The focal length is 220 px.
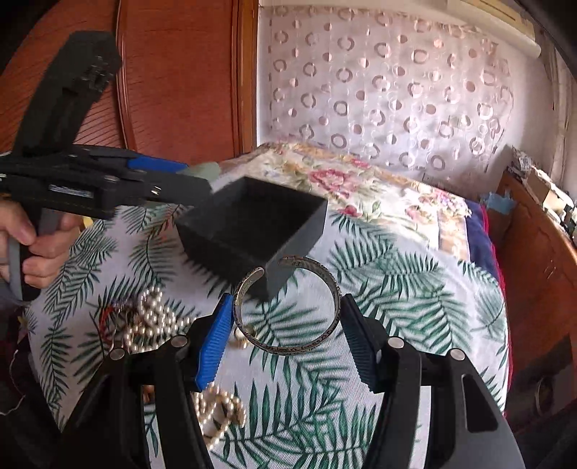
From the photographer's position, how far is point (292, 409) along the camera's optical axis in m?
0.14

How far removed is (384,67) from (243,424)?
6.984 feet

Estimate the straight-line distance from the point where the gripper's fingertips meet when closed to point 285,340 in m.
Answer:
0.07

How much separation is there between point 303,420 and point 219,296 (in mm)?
147

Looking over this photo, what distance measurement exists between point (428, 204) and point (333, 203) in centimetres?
53.9

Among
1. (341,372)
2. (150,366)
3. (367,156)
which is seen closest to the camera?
(150,366)

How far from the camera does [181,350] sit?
0.07m

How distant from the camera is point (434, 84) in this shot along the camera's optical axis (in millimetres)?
1133

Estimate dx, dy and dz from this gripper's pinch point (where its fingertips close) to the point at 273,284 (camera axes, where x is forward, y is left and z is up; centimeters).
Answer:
(7.8, 1.4, -0.2)

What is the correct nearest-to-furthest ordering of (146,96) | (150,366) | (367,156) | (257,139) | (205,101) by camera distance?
(150,366), (146,96), (205,101), (367,156), (257,139)

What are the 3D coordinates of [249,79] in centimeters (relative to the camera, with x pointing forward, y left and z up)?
(172.5, 36.9, 161.8)

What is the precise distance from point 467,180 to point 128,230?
2252mm

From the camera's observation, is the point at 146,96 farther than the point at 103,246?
Yes

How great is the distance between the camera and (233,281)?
0.731ft

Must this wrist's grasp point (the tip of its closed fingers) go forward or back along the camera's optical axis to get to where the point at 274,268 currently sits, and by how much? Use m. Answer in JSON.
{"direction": "forward", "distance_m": 0.066}

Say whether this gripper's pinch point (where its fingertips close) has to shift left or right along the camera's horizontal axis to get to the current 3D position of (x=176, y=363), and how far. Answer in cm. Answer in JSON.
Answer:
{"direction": "left", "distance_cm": 4.1}

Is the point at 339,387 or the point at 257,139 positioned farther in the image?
the point at 257,139

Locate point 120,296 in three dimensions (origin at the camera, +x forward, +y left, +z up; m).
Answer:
(0.208, 0.201, -0.064)

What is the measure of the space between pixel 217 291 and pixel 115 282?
0.15 m

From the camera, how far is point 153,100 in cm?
68.9

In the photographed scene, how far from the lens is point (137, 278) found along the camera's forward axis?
231 mm

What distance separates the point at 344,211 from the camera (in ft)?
2.82

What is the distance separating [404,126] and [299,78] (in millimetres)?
1055

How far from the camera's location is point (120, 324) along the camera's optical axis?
0.18 m

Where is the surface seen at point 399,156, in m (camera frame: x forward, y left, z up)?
(1.698, -1.007, 0.778)

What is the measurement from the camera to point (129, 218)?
328 mm

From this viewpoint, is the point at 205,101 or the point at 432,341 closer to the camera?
the point at 432,341
